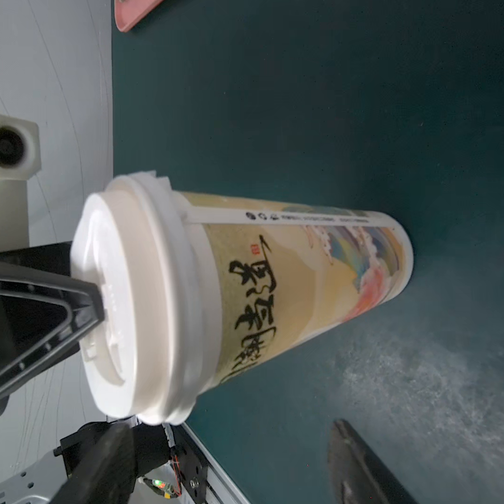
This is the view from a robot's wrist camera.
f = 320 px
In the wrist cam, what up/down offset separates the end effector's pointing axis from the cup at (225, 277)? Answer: up by 36mm
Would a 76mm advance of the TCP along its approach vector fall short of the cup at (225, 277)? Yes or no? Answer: no
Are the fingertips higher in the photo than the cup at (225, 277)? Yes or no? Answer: no
